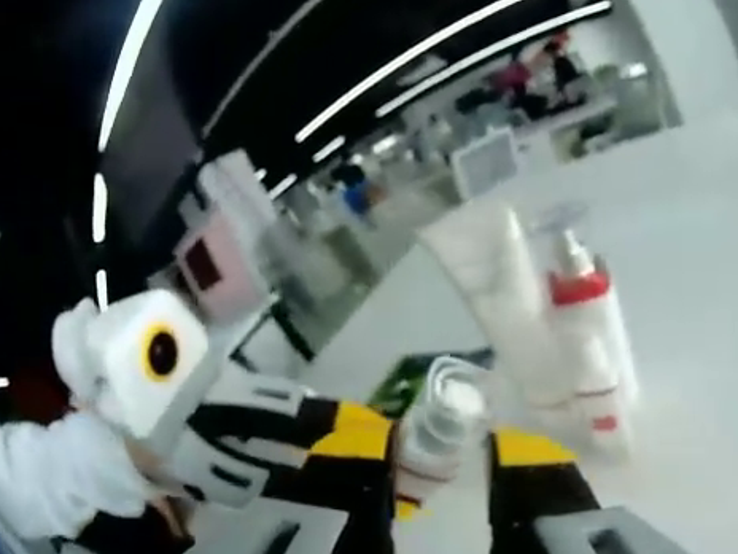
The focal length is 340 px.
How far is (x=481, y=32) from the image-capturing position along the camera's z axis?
292.7cm

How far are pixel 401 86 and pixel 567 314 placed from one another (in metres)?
4.168

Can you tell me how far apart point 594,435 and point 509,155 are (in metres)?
1.884

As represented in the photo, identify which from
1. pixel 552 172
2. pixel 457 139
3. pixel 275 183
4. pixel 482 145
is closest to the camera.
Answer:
pixel 552 172

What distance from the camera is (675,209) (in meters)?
0.336

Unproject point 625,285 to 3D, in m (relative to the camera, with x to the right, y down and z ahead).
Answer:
(0.283, 0.011, 0.298)

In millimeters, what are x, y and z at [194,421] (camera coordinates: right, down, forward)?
(-104, 80, 163)

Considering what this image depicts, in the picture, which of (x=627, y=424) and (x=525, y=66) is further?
(x=525, y=66)

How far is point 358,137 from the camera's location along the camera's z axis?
418.7 centimetres

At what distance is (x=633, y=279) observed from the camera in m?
0.297

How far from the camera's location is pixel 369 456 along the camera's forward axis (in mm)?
83

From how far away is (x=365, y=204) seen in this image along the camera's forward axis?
10.034ft

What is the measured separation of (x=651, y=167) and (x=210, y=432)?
0.809 meters

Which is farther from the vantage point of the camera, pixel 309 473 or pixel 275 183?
pixel 275 183

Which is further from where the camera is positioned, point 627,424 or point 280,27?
point 280,27

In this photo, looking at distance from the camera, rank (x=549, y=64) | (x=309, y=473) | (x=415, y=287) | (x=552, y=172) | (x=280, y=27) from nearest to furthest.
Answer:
(x=309, y=473), (x=415, y=287), (x=552, y=172), (x=280, y=27), (x=549, y=64)

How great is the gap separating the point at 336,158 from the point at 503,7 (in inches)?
112.73

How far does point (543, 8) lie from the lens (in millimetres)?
2452

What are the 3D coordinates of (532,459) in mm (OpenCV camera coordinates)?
(41, 51, 74)

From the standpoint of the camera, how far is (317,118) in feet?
13.446

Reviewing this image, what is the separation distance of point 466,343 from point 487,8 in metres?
3.976

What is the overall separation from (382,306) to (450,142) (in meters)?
3.594

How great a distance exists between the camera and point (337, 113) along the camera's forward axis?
4015 millimetres
